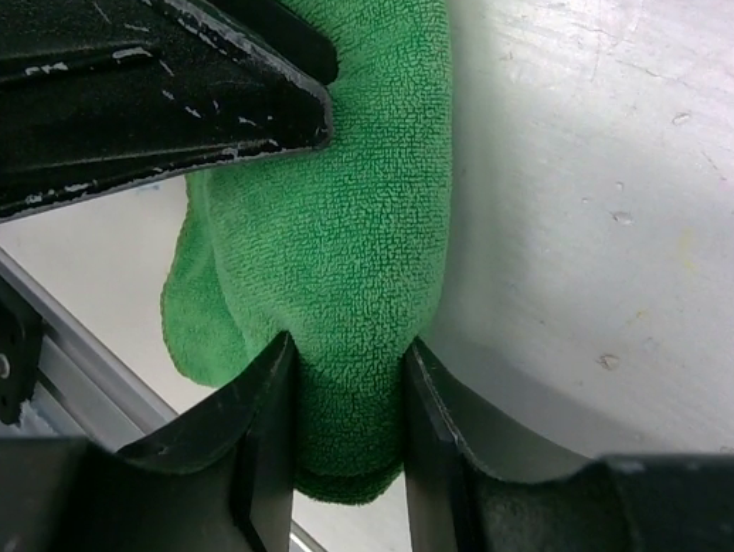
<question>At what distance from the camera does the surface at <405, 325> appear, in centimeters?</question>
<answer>It's roughly 12.8 cm from the lens.</answer>
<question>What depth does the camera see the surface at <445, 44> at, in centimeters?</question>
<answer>I'd estimate 13.4 cm.</answer>
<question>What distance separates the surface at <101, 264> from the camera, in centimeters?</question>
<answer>Depth: 25.4 cm.</answer>
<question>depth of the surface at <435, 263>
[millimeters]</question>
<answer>Somewhere near 134 mm.</answer>
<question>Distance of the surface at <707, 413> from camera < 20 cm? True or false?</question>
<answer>True</answer>
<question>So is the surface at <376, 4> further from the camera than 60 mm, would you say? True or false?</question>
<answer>True</answer>
